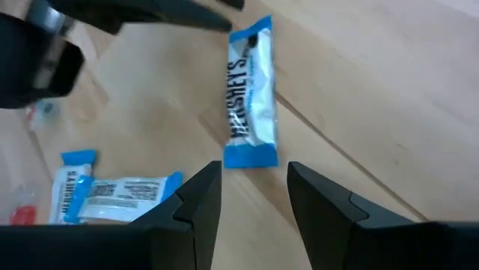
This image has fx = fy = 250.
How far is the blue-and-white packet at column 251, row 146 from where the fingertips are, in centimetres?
2.8 cm.
